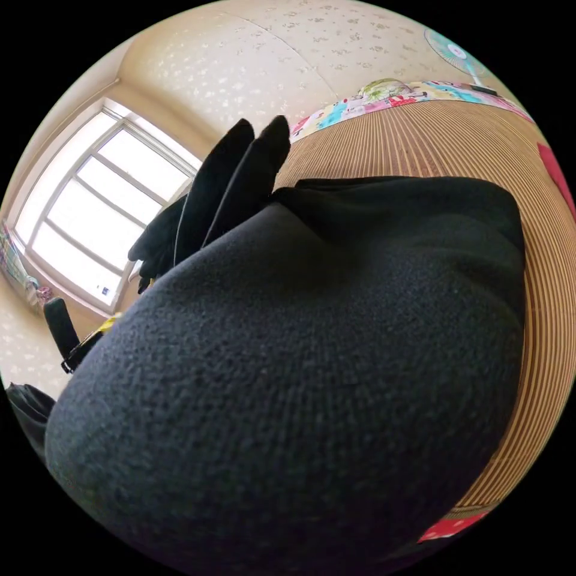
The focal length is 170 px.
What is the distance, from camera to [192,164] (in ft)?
4.421

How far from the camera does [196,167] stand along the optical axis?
1.386 m

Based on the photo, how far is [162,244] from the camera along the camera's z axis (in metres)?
0.466

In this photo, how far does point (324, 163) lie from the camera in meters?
0.302

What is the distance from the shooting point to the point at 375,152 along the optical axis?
21.2 centimetres

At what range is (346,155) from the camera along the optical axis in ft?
0.867

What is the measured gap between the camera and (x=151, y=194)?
1190 mm
